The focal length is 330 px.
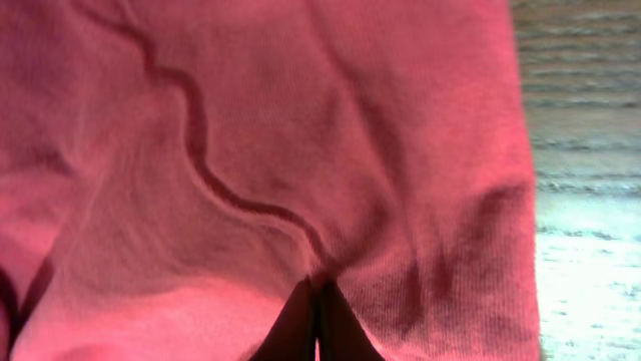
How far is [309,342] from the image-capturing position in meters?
0.06

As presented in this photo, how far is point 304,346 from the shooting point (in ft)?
0.20

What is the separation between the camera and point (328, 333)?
64 millimetres

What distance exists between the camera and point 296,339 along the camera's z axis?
0.198 feet

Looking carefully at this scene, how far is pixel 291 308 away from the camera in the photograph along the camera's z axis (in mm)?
74

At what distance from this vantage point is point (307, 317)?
2.76 inches

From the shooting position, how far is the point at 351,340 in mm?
60
